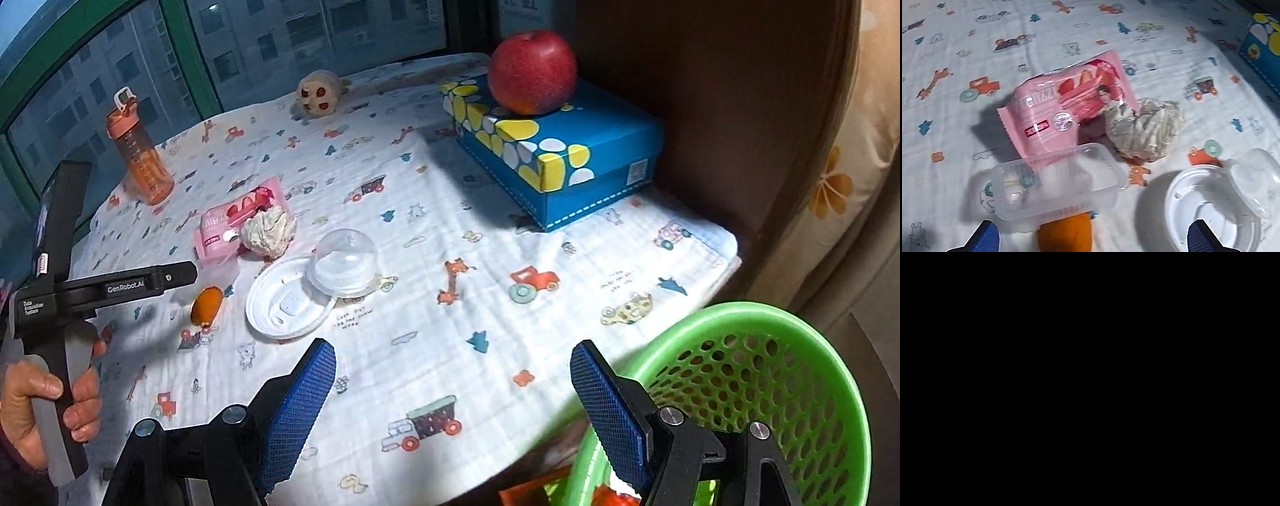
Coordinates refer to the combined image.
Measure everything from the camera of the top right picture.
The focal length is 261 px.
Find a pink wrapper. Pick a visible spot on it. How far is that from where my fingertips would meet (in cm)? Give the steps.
Where the fingertips would meet: pixel (1091, 221), depth ≈ 13.1 cm
Pink wrapper: pixel (1067, 110), depth ≈ 22.0 cm
Ahead = object depth - fingertip depth = 22.0 - 13.1 = 8.9 cm
Right of the fingertips ≈ -2.1 cm
Down from the fingertips ≈ -7.1 cm
Distance = √(ahead² + right² + down²) = √(8.9² + (-2.1)² + (-7.1)²) = 11.6 cm
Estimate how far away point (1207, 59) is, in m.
0.325
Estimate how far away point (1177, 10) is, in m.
0.403
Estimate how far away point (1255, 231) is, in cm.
18.3
